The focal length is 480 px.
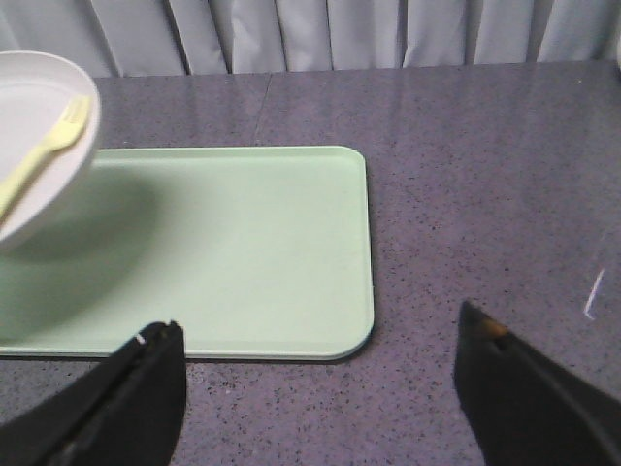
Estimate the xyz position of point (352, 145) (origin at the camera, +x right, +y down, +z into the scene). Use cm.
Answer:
(5.2, -8.7, 54.4)

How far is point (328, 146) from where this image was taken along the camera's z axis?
0.544m

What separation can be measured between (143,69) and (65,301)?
47.4cm

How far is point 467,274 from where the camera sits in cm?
38.1

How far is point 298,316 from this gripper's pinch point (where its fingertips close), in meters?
0.241

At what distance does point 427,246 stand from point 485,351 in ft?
1.046

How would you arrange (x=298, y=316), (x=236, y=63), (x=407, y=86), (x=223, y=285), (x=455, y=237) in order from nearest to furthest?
(x=298, y=316), (x=223, y=285), (x=455, y=237), (x=407, y=86), (x=236, y=63)

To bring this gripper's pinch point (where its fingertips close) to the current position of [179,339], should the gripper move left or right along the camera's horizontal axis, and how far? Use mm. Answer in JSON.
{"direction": "left", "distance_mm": 33}

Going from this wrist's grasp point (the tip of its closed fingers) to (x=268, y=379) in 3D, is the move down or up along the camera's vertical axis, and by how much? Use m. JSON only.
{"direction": "down", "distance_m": 0.073}

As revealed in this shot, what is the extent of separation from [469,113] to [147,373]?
56.7cm

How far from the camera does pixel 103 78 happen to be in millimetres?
730

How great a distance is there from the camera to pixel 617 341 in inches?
12.87

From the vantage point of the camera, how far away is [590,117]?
560mm

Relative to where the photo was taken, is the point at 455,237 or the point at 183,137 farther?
the point at 183,137

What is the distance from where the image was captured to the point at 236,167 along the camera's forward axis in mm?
513

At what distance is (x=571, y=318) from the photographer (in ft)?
1.126

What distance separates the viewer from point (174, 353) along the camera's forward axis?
0.109m

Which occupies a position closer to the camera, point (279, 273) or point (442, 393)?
point (442, 393)

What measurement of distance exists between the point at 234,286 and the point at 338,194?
14.7 centimetres

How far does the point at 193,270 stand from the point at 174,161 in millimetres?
174

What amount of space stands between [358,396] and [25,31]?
2.373ft

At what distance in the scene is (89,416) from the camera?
2.94 inches

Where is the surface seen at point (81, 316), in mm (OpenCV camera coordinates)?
(-171, 71, 365)

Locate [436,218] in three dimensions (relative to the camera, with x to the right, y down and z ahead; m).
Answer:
(0.117, -0.003, 0.435)

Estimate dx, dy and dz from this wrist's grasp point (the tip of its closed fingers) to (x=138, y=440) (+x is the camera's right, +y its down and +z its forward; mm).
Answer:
(-35, 9, -26)

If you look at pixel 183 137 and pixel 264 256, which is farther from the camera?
pixel 183 137

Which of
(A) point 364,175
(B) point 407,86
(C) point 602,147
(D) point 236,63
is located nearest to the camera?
(A) point 364,175
